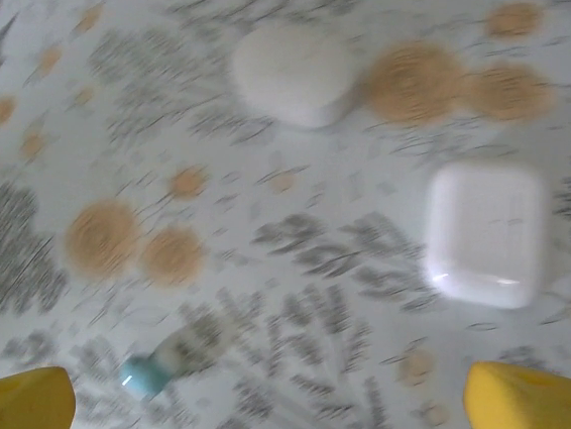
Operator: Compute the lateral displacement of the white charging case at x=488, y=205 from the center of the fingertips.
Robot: Right by 8.4 cm
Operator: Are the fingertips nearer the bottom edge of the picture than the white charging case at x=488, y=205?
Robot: Yes
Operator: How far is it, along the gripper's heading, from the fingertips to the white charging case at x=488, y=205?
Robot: 6.8 cm
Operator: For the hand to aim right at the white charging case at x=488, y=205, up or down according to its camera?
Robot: Up
